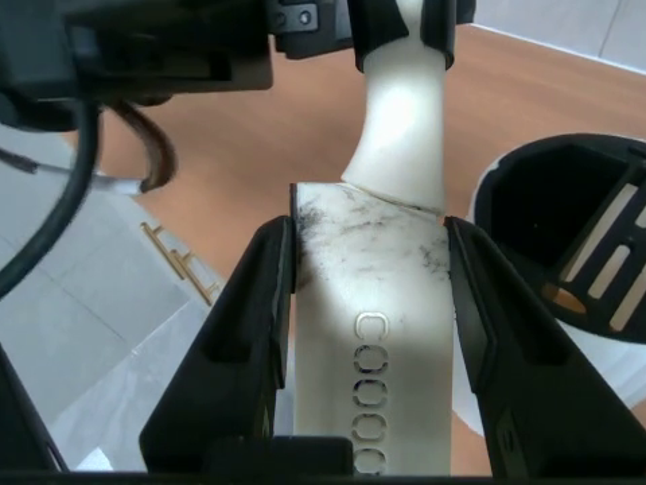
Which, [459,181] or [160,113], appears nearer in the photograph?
[459,181]

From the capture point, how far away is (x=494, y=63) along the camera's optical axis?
28.01 inches

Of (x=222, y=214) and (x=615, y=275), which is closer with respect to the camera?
(x=615, y=275)

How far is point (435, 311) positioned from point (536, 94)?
2.114 feet

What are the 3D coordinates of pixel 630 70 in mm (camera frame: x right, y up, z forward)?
(414, 231, 575)

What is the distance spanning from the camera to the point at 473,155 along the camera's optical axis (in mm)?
572

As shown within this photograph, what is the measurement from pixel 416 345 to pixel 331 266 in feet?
0.106

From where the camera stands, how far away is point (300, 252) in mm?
128

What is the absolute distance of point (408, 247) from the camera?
12.5cm

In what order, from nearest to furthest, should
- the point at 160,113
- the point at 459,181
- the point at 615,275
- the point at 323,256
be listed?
1. the point at 323,256
2. the point at 615,275
3. the point at 459,181
4. the point at 160,113

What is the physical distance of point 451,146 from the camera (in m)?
0.584

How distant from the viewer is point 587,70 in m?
0.614

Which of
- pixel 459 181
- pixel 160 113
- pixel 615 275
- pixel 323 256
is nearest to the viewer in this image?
pixel 323 256

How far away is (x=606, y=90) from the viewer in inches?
24.15

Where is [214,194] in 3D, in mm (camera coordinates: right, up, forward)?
(-144, 64, 591)

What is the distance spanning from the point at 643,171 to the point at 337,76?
1.894 feet

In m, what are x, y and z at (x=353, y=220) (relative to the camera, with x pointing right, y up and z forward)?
(0.009, 0.006, 0.127)

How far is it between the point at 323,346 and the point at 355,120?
575mm

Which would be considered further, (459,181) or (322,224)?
(459,181)

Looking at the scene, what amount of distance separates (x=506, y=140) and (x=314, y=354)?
0.550 meters

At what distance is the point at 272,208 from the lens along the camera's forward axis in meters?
0.559

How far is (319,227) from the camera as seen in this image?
0.128m

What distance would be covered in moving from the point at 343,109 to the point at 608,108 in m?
0.380
